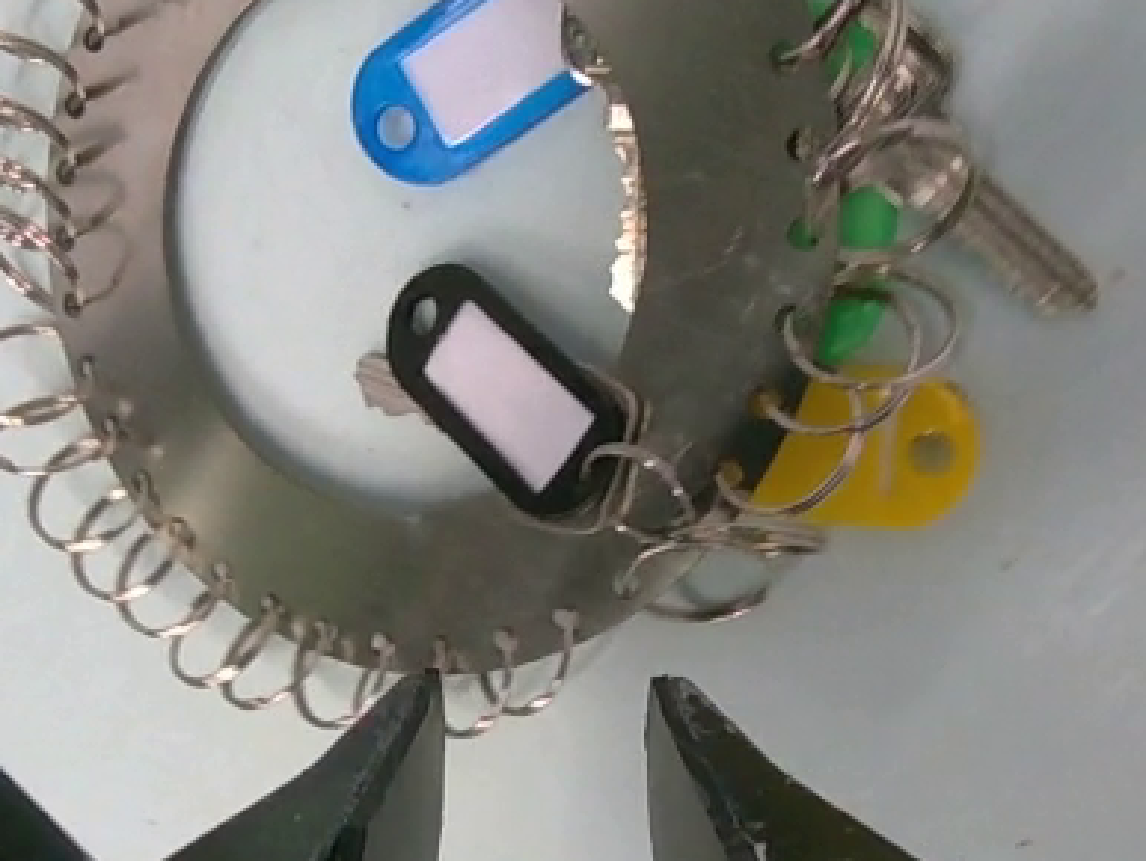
Prompt: In image coordinates where x increases rightward, what sign, negative or positive, does the horizontal displacement from the blue tag at (470, 72) to the yellow key at (918, 458) have?
Response: positive

Prompt: Scrolling through this picture from its upper end, which of the blue tag at (470, 72) or the yellow key at (918, 458) do you come across first?
Response: the blue tag

Prompt: Is the yellow key at (918, 458)'s pixel column index in the image lower than the blue tag at (470, 72)'s?
Response: no

